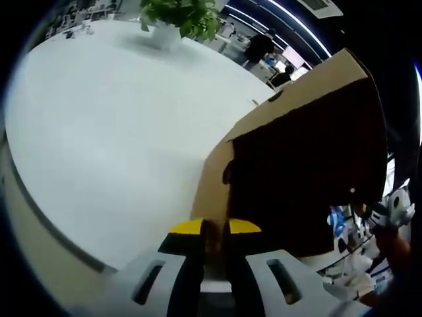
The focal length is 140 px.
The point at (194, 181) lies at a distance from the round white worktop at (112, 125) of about 16.3 cm.
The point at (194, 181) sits 20.5 cm from the camera.
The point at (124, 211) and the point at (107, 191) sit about 3.3 cm from each other.
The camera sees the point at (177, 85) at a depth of 32.2 cm.
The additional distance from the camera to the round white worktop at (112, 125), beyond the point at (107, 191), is 4.5 cm.
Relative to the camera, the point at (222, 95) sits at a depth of 41.4 cm.
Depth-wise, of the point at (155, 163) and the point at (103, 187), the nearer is the point at (103, 187).
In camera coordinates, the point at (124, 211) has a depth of 13.1 cm.
